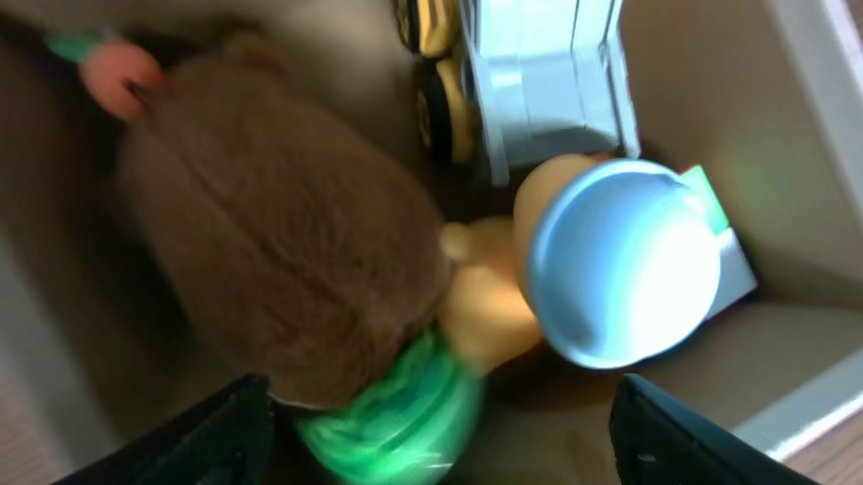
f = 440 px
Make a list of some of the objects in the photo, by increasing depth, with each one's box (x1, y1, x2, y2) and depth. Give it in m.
- light blue cup: [526, 160, 720, 369], 0.102 m
- brown plush toy: [115, 36, 449, 408], 0.106 m
- red ball: [80, 42, 166, 121], 0.125 m
- green plastic toy: [298, 331, 483, 485], 0.126 m
- toy truck: [396, 0, 641, 186], 0.127 m
- orange toy figure: [438, 217, 542, 375], 0.135 m

